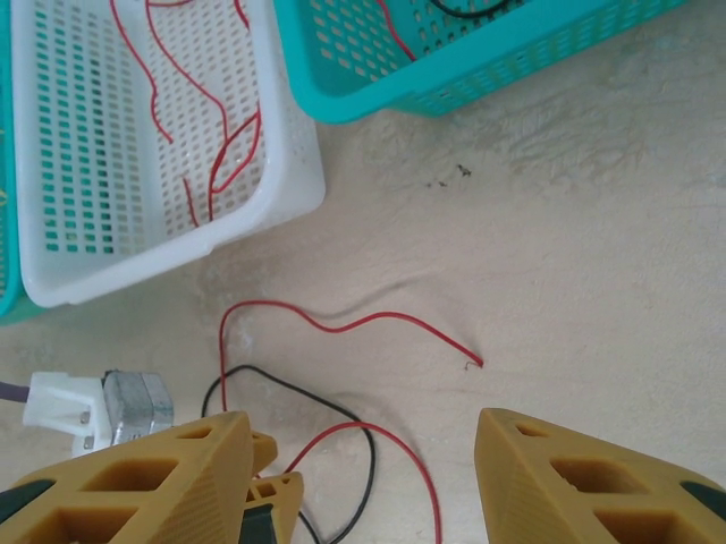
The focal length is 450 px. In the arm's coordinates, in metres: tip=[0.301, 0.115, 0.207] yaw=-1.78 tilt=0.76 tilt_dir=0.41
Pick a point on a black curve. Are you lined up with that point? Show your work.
Black curve: at (297, 389)
Going straight down, the gripper lands at: (525, 365)
Error right in the image: about -0.164 m
Error up in the image: about -0.024 m
Image right, in the arm's axes = (cos(yaw), sin(yaw)) = (cos(-1.78), sin(-1.78)) = (-0.208, -0.978)
Image up, in the arm's axes = (-sin(yaw), cos(yaw)) = (0.978, -0.208)
Move = error right * image right + error up * image up = -0.164 * (-0.208, -0.978) + (-0.024) * (0.978, -0.208) = (0.011, 0.165) m
Goal = tip + move = (0.301, 0.115) + (0.011, 0.165) = (0.312, 0.280) m
Distance to move = sqrt(0.011^2 + 0.165^2) = 0.165 m
Lined up (within 0.02 m)? 0.165 >= 0.02, so no
